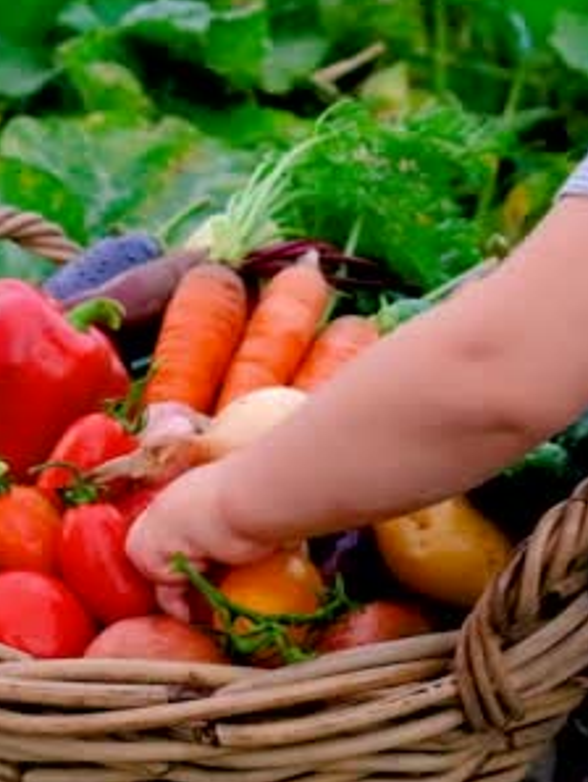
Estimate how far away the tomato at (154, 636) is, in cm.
128.3
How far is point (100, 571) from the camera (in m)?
1.33
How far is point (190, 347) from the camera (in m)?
1.64
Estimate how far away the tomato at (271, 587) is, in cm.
129.2
